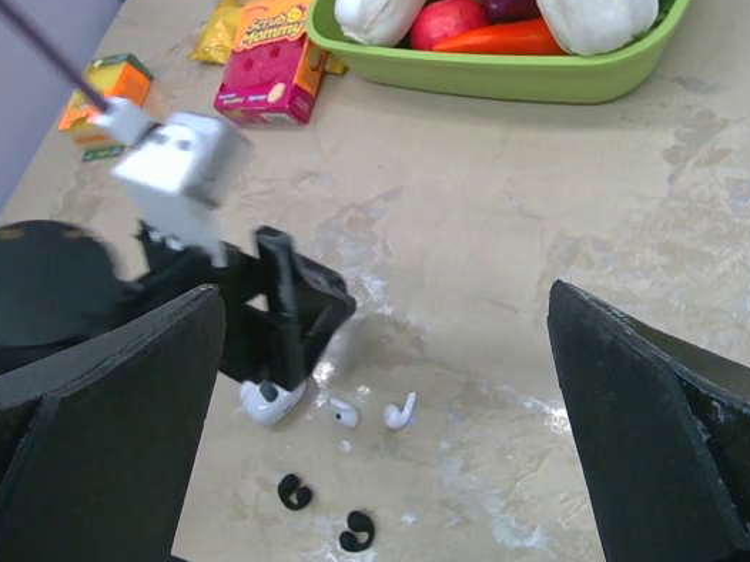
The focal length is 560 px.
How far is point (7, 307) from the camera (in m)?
0.19
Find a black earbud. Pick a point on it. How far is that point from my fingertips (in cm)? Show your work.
Where the fingertips would meet: pixel (383, 296), depth ≈ 14.9 cm
Black earbud: pixel (290, 487), depth ≈ 41.8 cm
Ahead = object depth − fingertip depth = 41.8 − 14.9 = 26.9 cm
Right of the fingertips ≈ -7.3 cm
Down from the fingertips ≈ 17.6 cm
Straight-line distance = √(ahead² + right² + down²) = √(26.9² + (-7.3)² + 17.6²) = 33.0 cm
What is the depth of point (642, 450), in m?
0.09
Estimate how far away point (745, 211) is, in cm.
40.1
